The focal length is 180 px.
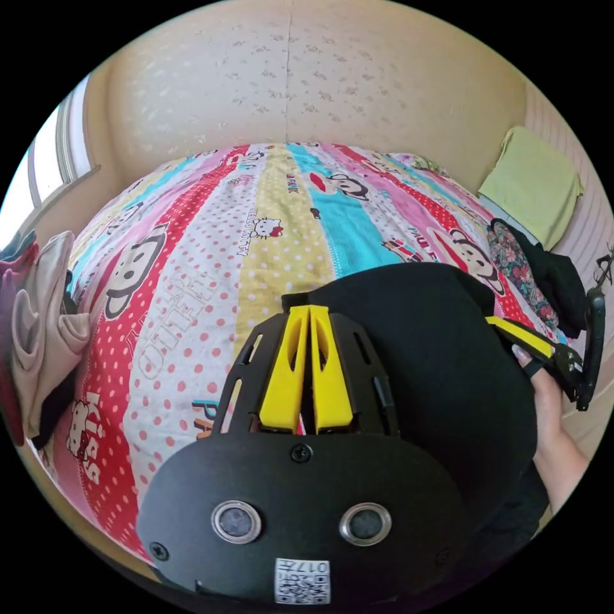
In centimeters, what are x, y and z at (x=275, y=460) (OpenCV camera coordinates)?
(-1.0, 4.5, 4.3)

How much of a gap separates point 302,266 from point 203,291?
126 mm

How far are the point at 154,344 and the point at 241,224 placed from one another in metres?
0.225

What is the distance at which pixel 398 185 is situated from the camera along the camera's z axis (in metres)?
0.527

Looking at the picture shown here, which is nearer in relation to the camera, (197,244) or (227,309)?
(227,309)

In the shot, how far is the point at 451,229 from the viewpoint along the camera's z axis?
1.213 feet

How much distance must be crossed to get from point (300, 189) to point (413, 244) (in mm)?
285

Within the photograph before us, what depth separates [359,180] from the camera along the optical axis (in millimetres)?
494

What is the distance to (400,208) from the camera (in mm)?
402

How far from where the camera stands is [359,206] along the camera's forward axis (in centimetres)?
36.1

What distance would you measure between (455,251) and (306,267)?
1.198ft

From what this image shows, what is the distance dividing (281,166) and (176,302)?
0.609m

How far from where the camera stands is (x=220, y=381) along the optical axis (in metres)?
0.137

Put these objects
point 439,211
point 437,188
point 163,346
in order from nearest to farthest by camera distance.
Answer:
1. point 163,346
2. point 439,211
3. point 437,188

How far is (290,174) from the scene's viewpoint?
1.456ft

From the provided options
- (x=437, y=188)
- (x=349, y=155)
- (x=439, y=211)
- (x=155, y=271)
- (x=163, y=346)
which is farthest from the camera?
(x=349, y=155)

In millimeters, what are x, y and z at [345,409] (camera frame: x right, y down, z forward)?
(15, 38, 65)

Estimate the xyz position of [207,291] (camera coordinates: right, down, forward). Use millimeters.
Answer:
(-117, -24, 189)

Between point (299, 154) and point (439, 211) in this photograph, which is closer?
point (439, 211)

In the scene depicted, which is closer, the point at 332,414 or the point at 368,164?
the point at 332,414

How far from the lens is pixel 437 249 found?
0.317 meters

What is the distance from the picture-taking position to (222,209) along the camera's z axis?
0.301 m

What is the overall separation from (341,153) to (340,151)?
0.197 ft
